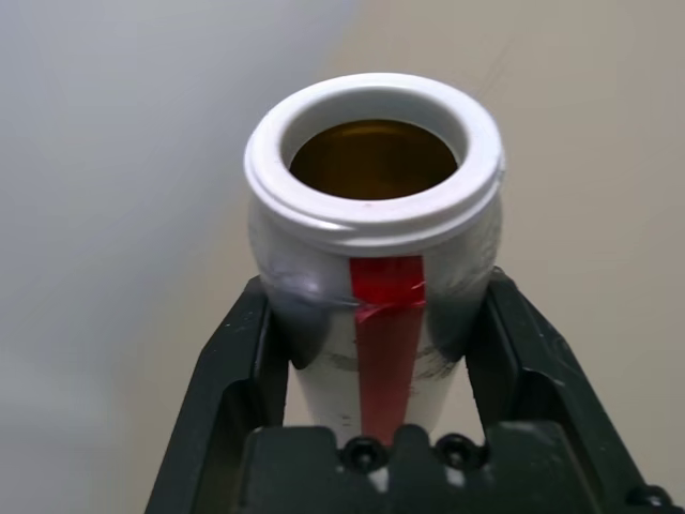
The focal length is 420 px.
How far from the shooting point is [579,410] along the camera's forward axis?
0.069 metres

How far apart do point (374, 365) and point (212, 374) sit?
0.033m

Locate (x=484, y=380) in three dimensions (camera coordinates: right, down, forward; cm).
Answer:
(3.1, 2.7, 9.4)

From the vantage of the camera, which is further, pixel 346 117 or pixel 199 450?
pixel 346 117

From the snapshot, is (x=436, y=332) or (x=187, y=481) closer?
(x=187, y=481)

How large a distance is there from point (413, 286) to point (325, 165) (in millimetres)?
41

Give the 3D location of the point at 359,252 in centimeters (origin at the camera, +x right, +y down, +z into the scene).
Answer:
(0.2, -0.1, 6.9)

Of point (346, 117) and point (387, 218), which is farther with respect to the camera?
point (346, 117)

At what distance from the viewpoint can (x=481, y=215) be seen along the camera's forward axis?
7.2 centimetres

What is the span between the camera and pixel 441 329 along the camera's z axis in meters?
0.085

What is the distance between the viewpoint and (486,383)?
0.303ft

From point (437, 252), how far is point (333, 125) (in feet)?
0.133

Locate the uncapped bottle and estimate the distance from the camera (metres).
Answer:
(376, 213), 0.066 metres

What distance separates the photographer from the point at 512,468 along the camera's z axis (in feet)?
0.185

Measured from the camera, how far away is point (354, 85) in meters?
0.088

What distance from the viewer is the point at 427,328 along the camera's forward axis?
8.3 centimetres

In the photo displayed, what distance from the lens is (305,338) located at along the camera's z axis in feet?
0.294

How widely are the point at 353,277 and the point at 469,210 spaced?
0.022 m
